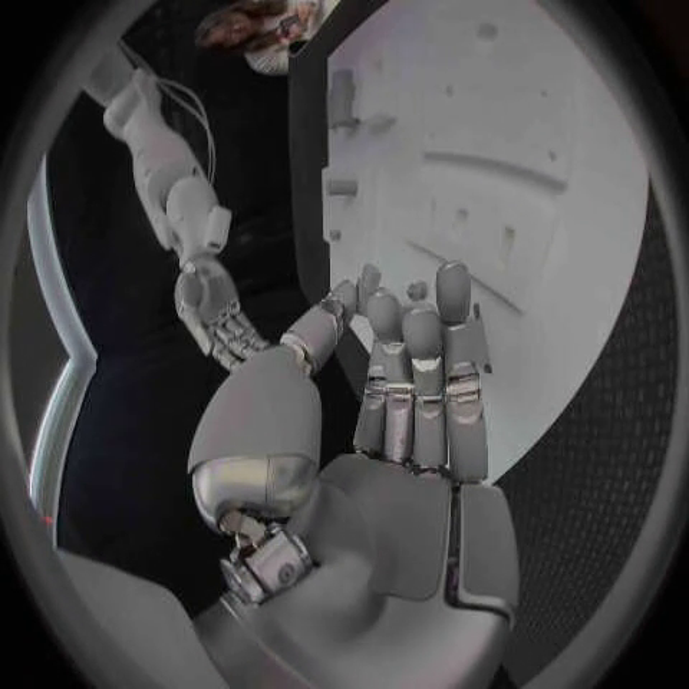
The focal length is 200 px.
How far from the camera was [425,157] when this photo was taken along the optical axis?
5.03 inches

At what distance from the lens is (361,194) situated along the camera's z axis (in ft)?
0.68

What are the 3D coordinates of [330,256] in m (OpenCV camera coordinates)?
(-0.033, -0.141, 0.371)

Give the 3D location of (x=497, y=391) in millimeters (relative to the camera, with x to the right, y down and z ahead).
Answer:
(119, 29, 125)

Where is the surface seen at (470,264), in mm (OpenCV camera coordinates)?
(88, -46, 118)

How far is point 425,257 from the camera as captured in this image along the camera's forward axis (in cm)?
16.3

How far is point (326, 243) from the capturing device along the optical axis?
38.4cm

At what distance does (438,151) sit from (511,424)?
17.9 centimetres

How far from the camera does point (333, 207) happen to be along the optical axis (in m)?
0.28

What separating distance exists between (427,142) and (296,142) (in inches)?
18.34

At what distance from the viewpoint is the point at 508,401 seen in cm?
11.6

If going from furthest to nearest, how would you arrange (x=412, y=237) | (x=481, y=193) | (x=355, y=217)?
1. (x=355, y=217)
2. (x=412, y=237)
3. (x=481, y=193)

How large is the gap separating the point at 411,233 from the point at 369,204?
7.0 cm

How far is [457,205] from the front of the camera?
0.12m

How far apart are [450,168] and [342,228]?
0.18 m

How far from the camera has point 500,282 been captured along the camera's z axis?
0.10 metres

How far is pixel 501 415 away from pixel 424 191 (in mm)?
163

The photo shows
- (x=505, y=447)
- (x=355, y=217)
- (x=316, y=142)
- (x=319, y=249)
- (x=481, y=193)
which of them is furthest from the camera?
(x=319, y=249)

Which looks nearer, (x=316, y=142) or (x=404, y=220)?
(x=404, y=220)

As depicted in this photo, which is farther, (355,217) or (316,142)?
(316,142)

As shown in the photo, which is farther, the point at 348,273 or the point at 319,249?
the point at 319,249

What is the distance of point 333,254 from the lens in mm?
357

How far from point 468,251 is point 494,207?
32mm
